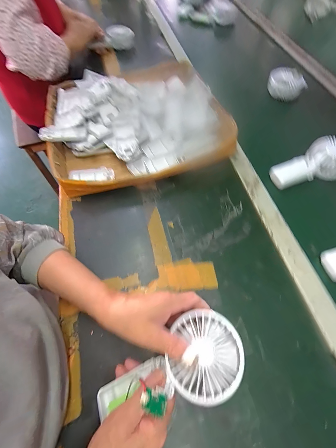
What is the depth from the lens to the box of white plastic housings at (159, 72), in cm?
52.3
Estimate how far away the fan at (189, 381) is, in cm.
24.7
